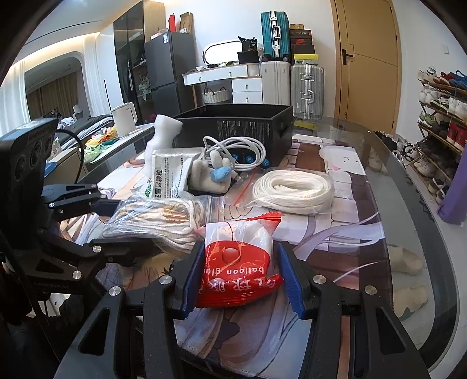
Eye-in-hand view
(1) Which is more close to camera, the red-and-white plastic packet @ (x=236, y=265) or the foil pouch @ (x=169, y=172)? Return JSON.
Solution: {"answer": "red-and-white plastic packet"}
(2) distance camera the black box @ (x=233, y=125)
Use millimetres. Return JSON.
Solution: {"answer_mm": 206}
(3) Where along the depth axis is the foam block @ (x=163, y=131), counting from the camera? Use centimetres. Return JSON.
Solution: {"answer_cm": 21.3}
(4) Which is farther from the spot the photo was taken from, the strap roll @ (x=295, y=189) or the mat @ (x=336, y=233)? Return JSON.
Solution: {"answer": "strap roll"}
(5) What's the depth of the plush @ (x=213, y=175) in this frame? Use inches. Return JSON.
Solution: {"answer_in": 7.4}
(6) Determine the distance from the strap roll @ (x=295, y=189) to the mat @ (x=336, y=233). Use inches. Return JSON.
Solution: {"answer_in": 2.3}
